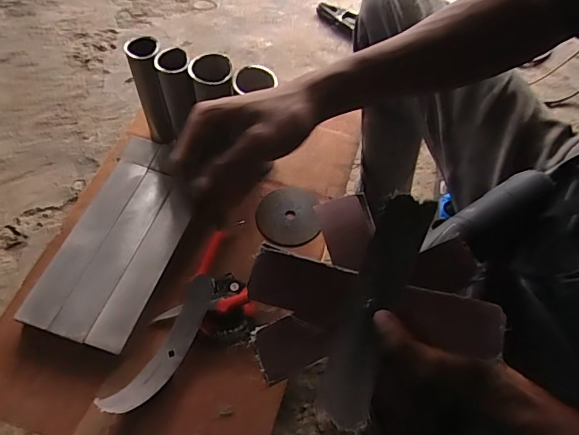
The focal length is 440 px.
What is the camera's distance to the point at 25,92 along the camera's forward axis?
1181 millimetres

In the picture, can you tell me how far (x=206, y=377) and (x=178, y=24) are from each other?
3.881 ft

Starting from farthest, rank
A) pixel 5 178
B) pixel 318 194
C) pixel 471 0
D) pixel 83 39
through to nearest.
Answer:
pixel 83 39 > pixel 5 178 > pixel 318 194 > pixel 471 0

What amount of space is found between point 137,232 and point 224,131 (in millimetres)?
373

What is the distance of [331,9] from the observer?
1420 millimetres

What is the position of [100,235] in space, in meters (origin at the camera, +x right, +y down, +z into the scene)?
(-0.270, 0.026, 0.627)

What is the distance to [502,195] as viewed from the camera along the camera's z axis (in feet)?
1.48

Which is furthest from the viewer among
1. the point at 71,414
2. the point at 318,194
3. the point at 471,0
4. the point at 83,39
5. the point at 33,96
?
the point at 83,39

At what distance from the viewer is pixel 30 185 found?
40.46 inches

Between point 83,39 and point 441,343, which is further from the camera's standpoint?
point 83,39

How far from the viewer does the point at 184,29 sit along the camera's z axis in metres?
1.36

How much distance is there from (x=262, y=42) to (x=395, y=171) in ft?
2.60

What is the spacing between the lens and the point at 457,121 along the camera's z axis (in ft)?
1.74

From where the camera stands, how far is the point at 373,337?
0.37 meters

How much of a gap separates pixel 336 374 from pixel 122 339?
0.32 m

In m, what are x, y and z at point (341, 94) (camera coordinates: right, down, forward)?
(0.045, -0.106, 0.376)

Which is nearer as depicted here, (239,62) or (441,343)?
(441,343)

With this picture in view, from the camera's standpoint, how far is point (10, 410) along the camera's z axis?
1.722 feet

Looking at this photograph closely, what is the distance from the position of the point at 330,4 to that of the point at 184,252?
115.6 cm

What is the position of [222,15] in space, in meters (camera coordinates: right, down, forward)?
(-0.215, -0.648, 1.410)

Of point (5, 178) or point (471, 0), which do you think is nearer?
point (471, 0)

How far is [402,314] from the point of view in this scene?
37.4 centimetres

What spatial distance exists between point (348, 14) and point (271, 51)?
0.30m
